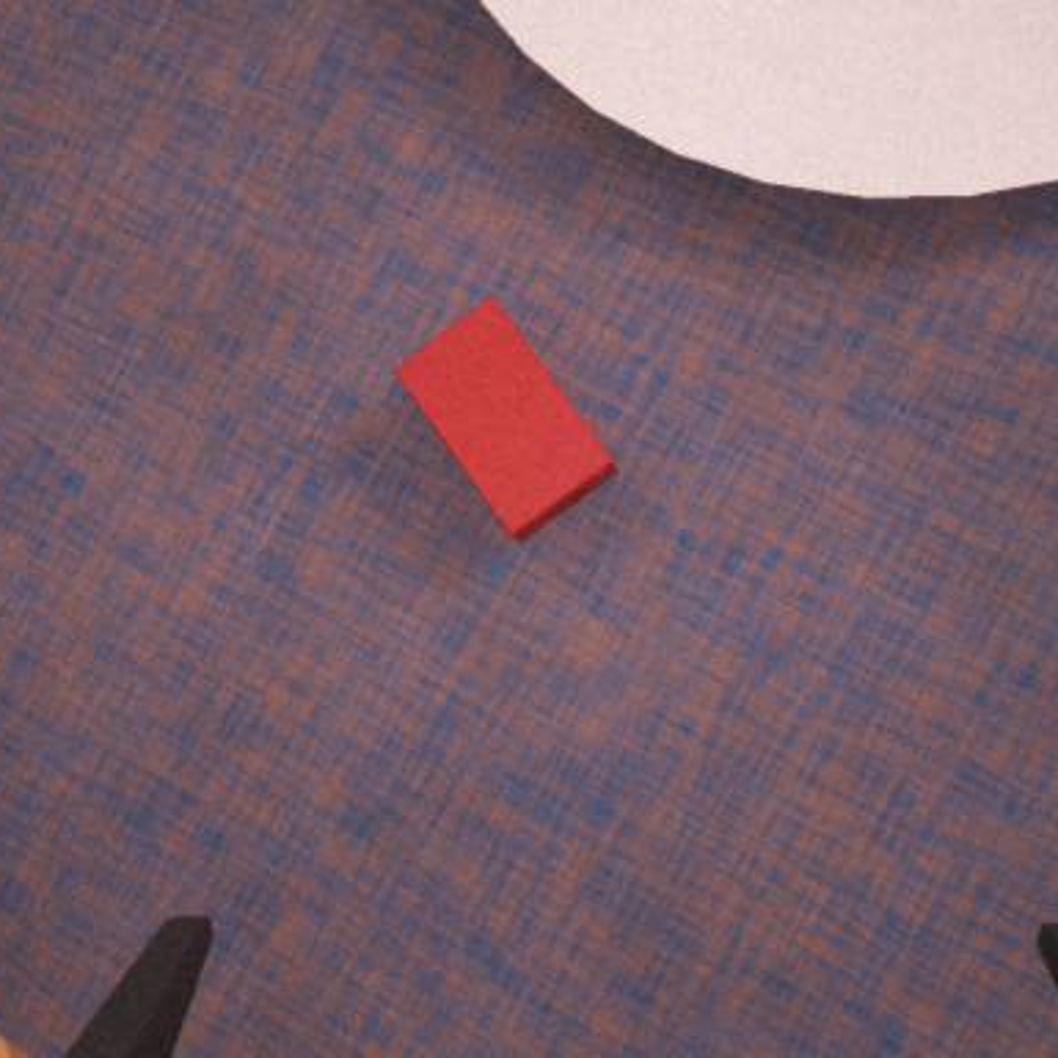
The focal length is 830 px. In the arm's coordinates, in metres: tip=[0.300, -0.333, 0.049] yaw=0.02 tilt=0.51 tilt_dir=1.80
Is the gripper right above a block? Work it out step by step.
Block: pixel (505, 420)
Spot straight below the gripper: (630, 803)
Offset right in the image ≈ -0.024 m
Offset up in the image ≈ 0.080 m
Image right, in the arm's axes = (cos(yaw), sin(yaw)) = (cos(0.02), sin(0.02)) = (1.000, 0.020)
Image up, in the arm's axes = (-sin(yaw), cos(yaw)) = (-0.020, 1.000)
Move = offset right × image right + offset up × image up = -0.024 × (1.000, 0.020) + 0.080 × (-0.020, 1.000) = (-0.026, 0.080) m
Target = tip + move = (0.300, -0.333) + (-0.026, 0.080) = (0.274, -0.253) m
Length of the move = √((-0.026)² + 0.080²) = 0.084 m
Lined up (within 0.02 m)? 0.084 ≥ 0.02, so no
